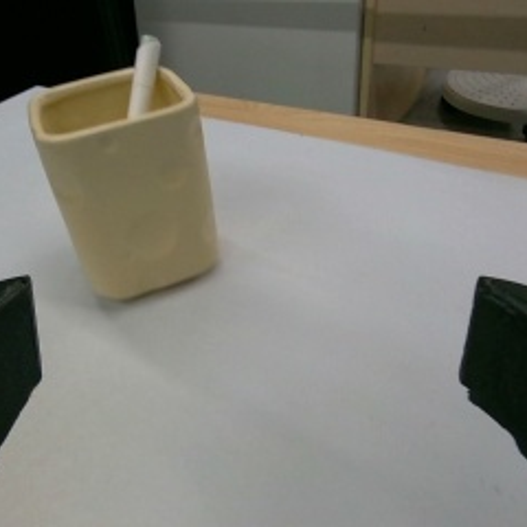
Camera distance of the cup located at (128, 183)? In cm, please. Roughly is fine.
Roughly 23 centimetres
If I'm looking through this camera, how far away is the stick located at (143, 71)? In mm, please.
Roughly 262 millimetres
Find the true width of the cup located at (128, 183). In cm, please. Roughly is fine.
Roughly 8 centimetres
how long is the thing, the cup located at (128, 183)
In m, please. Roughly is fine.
Roughly 0.13 metres
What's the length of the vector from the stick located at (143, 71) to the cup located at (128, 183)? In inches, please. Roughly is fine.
Roughly 3 inches
